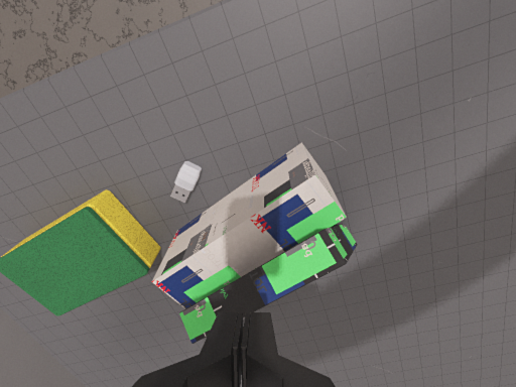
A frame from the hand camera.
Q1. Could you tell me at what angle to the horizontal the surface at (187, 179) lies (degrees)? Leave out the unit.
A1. 1

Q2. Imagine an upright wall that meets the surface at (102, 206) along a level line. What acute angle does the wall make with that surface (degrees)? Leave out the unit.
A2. 1

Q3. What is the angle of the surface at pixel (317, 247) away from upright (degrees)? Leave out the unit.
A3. 53

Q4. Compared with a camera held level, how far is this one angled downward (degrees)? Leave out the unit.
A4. 63

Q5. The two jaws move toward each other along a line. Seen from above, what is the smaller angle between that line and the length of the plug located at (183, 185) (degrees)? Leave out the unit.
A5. 61

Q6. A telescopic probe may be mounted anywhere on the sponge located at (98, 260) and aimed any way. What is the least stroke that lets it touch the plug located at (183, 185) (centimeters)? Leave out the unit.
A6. 4.0

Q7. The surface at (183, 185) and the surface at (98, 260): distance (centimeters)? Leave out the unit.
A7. 8.3

